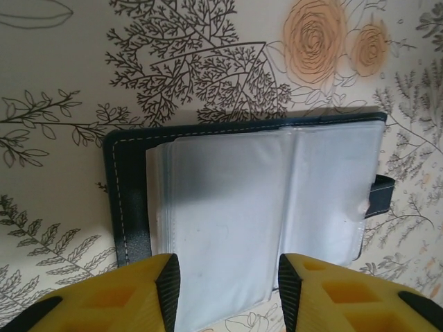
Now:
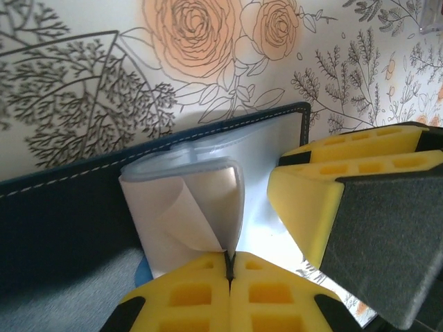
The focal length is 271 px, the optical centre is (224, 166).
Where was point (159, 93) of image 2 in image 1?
[281, 90]
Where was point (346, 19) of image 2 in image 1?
[424, 48]
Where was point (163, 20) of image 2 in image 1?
[294, 37]
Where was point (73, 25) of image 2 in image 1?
[241, 36]
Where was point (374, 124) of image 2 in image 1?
[437, 145]
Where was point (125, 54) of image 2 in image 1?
[266, 59]
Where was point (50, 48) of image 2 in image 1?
[225, 49]
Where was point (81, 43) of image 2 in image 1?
[243, 48]
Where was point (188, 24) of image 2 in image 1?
[309, 42]
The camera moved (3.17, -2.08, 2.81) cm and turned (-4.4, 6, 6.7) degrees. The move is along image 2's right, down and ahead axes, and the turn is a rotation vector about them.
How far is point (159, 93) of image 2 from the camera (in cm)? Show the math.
Match in image 1: (281, 90)
Lens distortion: small
With the camera's turn undone = (281, 90) rotated by (4.4, -6, -6.7) degrees = (243, 64)
Disparity in x = 243 - 159 = 84 px
Pixels from centre = 243 - 224 = 19 px
Depth = (focal length · move right - pixels from centre · move ahead) / disparity = (271 · 3.17 - 19 · 2.81) / 84 = (859.07 - 53.39) / 84 = 805.68 / 84 = 9.6 cm
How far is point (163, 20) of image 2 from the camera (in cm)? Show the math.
Match in image 1: (294, 37)
Lens distortion: small
With the camera's turn undone = (294, 37) rotated by (4.4, -6, -6.7) degrees = (250, 7)
Disparity in x = 250 - 163 = 87 px
Pixels from centre = 250 - 224 = 26 px
Depth = (focal length · move right - pixels from centre · move ahead) / disparity = (271 · 3.17 - 26 · 2.81) / 87 = (859.07 - 73.06) / 87 = 786.01 / 87 = 9.0 cm
